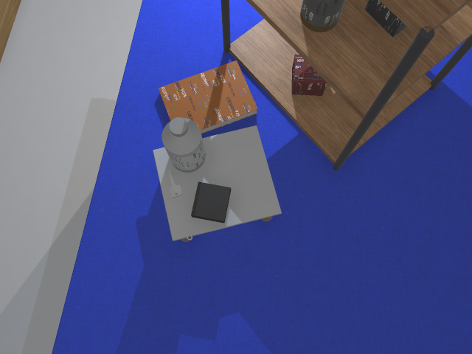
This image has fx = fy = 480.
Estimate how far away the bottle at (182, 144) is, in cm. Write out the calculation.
Real span ~ 6.5 cm
Edge pixels: (166, 152), (201, 137)
Span in pixels = sqrt((201 - 166)**2 + (152 - 137)**2) = 38 px
Depth = focal length * real span / span in pixels = 480 * 6.5 / 38 = 82.1 cm
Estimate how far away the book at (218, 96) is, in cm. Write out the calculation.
Real span ~ 18.3 cm
Edge pixels: (168, 115), (247, 86)
Span in pixels = sqrt((247 - 168)**2 + (115 - 86)**2) = 84 px
Depth = focal length * real span / span in pixels = 480 * 18.3 / 84 = 104.6 cm
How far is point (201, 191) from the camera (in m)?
0.90
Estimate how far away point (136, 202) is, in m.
1.00
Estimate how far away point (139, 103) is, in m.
1.06
